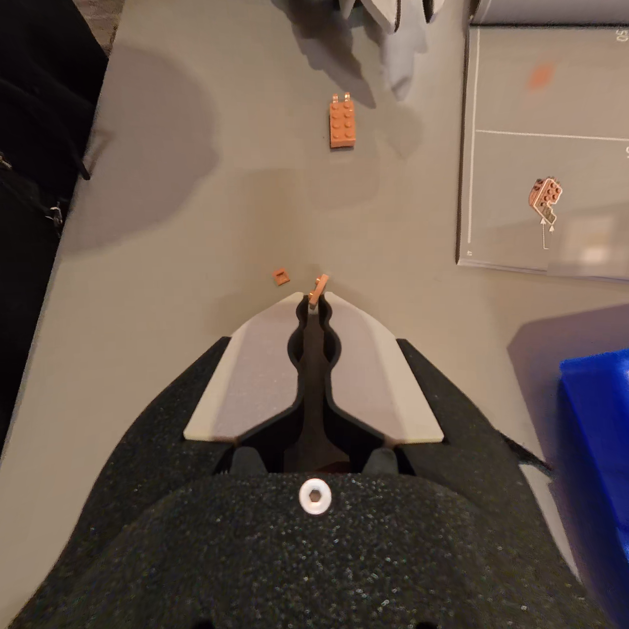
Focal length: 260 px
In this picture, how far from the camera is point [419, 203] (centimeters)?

16.7 centimeters or so.

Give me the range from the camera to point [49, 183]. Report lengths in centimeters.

Approximately 17.6 centimeters.

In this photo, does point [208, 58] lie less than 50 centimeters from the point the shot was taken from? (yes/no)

Yes

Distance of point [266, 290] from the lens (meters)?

It's about 0.162 meters away.

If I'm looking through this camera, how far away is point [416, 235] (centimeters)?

I'd estimate 16.2 centimeters.

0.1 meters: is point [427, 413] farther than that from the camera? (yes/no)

No

